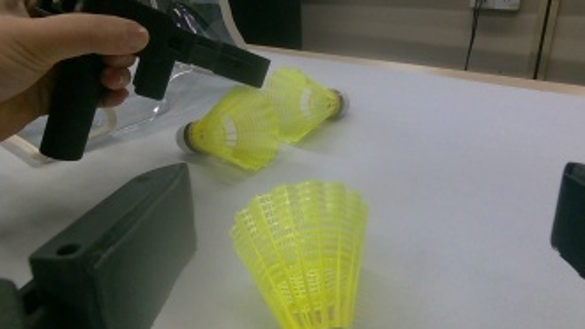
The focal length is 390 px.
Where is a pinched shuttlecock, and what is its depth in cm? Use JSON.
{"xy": [306, 103], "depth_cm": 34.9}
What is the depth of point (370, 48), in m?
1.82
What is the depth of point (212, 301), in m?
0.19
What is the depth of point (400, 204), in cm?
24.8
